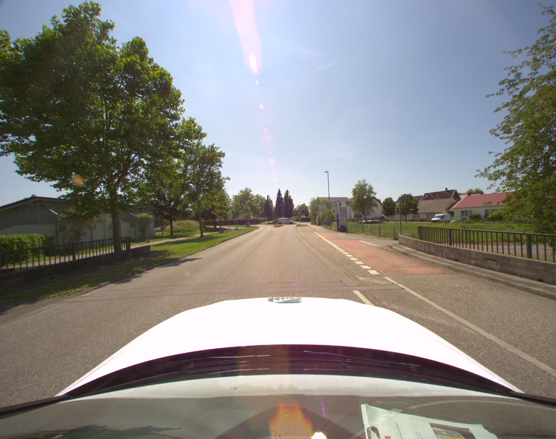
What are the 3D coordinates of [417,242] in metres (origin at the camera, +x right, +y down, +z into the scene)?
(5.59, 0.98, 8.61)

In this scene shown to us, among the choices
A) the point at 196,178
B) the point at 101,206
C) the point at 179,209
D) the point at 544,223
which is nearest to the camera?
the point at 544,223

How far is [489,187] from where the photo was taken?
8216mm

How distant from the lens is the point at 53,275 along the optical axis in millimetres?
6200

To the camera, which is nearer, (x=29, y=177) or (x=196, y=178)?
(x=29, y=177)

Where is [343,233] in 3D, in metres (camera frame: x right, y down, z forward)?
(6.81, 1.69, 23.07)

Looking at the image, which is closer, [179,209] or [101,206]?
[101,206]

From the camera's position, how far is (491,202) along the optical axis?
24.0 feet

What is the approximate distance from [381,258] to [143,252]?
35.4 ft

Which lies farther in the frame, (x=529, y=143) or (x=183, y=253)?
(x=183, y=253)

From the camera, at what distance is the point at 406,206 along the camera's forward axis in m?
56.2

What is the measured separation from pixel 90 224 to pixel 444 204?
7787cm

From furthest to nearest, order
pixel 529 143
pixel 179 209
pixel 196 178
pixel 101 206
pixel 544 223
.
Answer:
pixel 179 209
pixel 196 178
pixel 101 206
pixel 529 143
pixel 544 223

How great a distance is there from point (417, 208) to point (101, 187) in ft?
211

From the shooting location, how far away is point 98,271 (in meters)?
6.96

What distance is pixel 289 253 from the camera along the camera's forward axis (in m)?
9.61

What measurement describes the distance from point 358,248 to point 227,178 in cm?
2205

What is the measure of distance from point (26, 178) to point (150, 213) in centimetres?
1782

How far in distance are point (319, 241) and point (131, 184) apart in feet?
44.4

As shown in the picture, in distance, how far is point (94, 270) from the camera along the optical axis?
7108mm

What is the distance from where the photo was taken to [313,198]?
51.1m

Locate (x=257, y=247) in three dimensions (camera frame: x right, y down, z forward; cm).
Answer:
(-140, 165, 1195)

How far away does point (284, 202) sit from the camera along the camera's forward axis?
7264 centimetres
